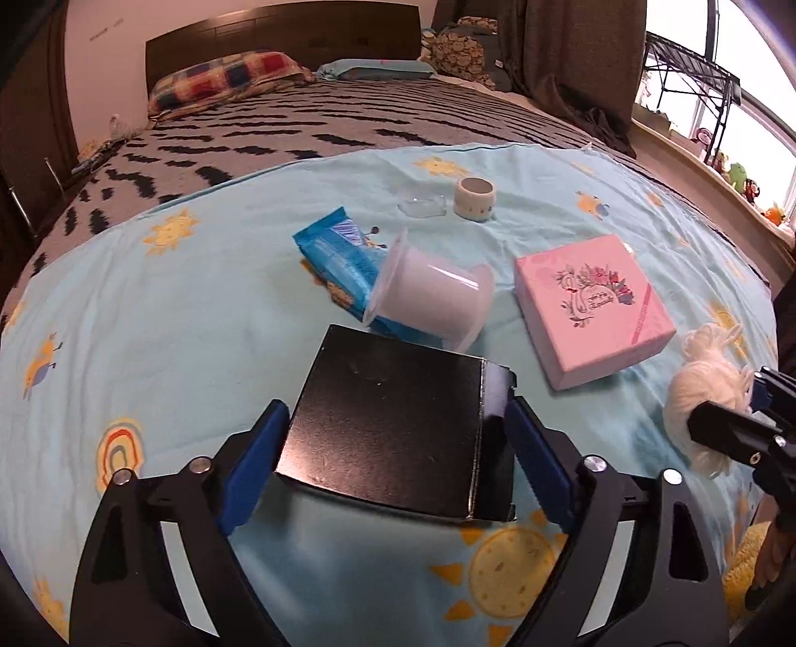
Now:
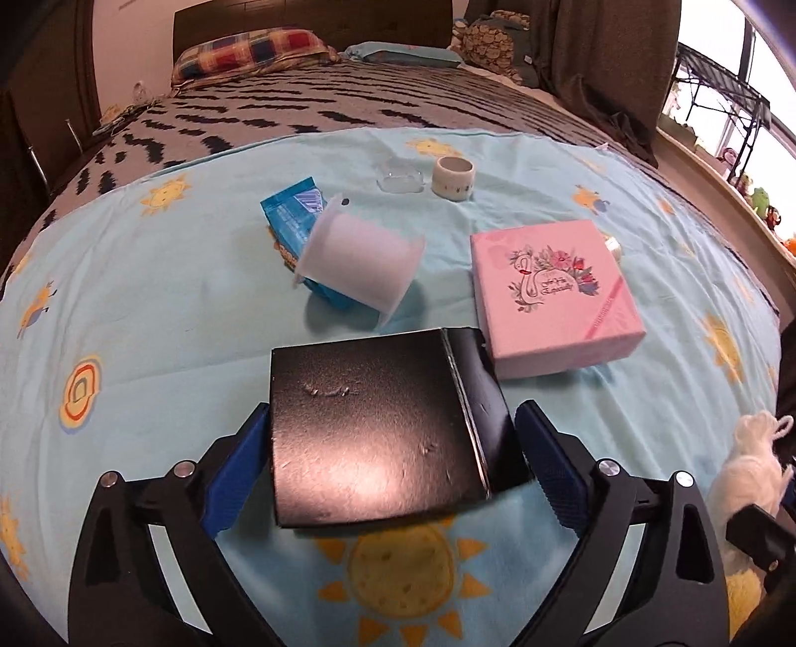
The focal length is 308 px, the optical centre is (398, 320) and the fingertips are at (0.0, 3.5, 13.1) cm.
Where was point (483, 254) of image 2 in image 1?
[532, 276]
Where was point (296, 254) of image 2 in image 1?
[349, 291]
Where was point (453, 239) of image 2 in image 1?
[490, 261]
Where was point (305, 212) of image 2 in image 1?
[349, 245]
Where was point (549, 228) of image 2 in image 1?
[583, 246]
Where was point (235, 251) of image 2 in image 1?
[270, 290]
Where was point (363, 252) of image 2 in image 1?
[440, 288]
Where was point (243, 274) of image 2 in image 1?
[287, 317]
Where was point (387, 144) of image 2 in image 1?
[397, 166]
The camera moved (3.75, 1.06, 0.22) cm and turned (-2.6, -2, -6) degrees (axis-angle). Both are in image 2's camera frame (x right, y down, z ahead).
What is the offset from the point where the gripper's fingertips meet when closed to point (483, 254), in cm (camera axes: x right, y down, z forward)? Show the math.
Match in image 1: (532, 276)
Lens distortion: too large to triangulate
Depth: about 14.9 cm
Right of the camera: about 4.3 cm
Down from the camera: about -3.4 cm
Offset = (right, down, depth) - fingertips = (4.3, -3.4, 14.9) - (0.0, 3.5, 13.1) = (4.3, -6.9, 1.8) cm
Between the fingers? no
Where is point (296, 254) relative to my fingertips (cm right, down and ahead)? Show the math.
Match in image 1: (349, 291)
Lens distortion: too large to triangulate
Depth: about 15.8 cm
Right of the camera: about -5.6 cm
Down from the camera: about -3.6 cm
Offset = (right, down, depth) - fingertips = (-5.6, -3.6, 15.8) - (0.0, 3.5, 13.1) = (-5.6, -7.1, 2.7) cm
Between the fingers? no
